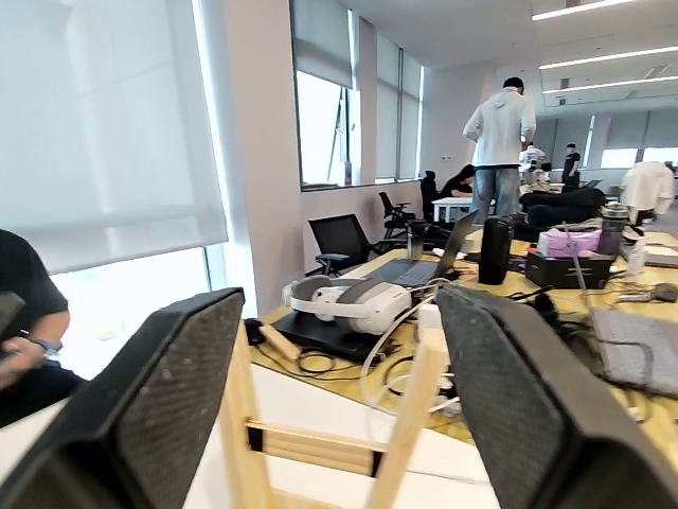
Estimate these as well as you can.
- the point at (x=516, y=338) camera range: 6.5cm
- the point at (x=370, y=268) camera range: 127.0cm
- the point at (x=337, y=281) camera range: 88.1cm
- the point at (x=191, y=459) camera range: 7.0cm
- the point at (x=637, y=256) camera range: 106.0cm
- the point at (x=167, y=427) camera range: 6.2cm
